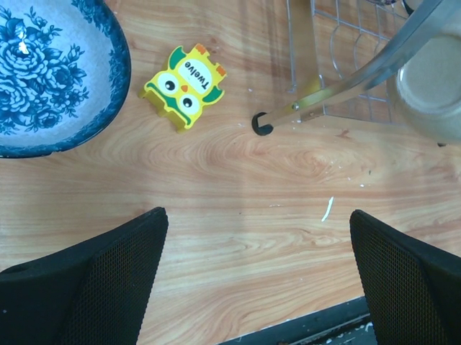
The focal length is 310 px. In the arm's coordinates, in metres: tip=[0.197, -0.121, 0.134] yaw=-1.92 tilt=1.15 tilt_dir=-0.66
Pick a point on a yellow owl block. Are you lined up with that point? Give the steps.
Yellow owl block: at (181, 90)
Spot straight below the gripper: (169, 220)
Error right in the image ≈ -0.004 m
Error up in the image ≈ 0.105 m
Image right, in the arm's axes = (cos(yaw), sin(yaw)) = (cos(-1.92), sin(-1.92)) = (-0.342, -0.940)
Image up, in the arm's axes = (-sin(yaw), cos(yaw)) = (0.940, -0.342)
Move = error right × image right + error up × image up = -0.004 × (-0.342, -0.940) + 0.105 × (0.940, -0.342) = (0.100, -0.032) m
New position = tip + move = (0.197, -0.121) + (0.100, -0.032) = (0.297, -0.153) m
Distance to move = √(0.100² + (-0.032)²) = 0.105 m
Lined up (within 0.02 m)? 0.105 ≥ 0.02, so no
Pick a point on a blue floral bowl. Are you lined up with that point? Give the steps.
Blue floral bowl: at (39, 71)
Spot straight below the gripper: (169, 220)
Error right in the image ≈ -0.100 m
Error up in the image ≈ 0.094 m
Image right, in the arm's axes = (cos(yaw), sin(yaw)) = (cos(-1.92), sin(-1.92)) = (-0.342, -0.940)
Image up, in the arm's axes = (-sin(yaw), cos(yaw)) = (0.940, -0.342)
Move = error right × image right + error up × image up = -0.100 × (-0.342, -0.940) + 0.094 × (0.940, -0.342) = (0.123, 0.062) m
New position = tip + move = (0.197, -0.121) + (0.123, 0.062) = (0.320, -0.059) m
Distance to move = √(0.123² + 0.062²) = 0.138 m
Lined up (within 0.02 m)? 0.138 ≥ 0.02, so no
